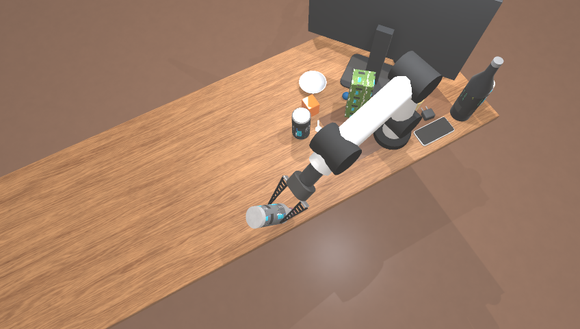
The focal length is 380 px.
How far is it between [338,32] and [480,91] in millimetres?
522

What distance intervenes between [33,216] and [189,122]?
614 mm

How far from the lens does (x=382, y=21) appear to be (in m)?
1.25

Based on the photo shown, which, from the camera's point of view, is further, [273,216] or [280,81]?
[280,81]

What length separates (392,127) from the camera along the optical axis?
1.28 m

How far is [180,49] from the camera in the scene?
105.25 inches

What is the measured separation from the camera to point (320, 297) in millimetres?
1990

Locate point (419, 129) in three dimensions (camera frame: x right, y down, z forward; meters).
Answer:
(0.478, -0.130, 1.414)

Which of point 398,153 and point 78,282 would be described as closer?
point 78,282

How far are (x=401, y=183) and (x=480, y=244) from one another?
52.8 centimetres

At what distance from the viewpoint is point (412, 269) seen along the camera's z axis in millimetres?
2041

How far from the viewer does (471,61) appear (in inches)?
102.10

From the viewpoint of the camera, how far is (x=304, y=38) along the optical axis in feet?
8.84

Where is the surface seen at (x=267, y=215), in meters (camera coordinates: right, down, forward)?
(-0.067, 0.149, 1.121)

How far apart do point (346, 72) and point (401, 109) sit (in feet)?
1.33

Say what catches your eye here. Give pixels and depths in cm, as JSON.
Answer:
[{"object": "can", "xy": [301, 123], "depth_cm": 130.4}, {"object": "block", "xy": [311, 105], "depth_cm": 139.7}, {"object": "box", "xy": [359, 90], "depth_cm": 128.4}, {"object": "monitor", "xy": [403, 31], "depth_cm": 125.2}]

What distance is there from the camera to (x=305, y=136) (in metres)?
1.40

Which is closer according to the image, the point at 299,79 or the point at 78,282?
the point at 78,282
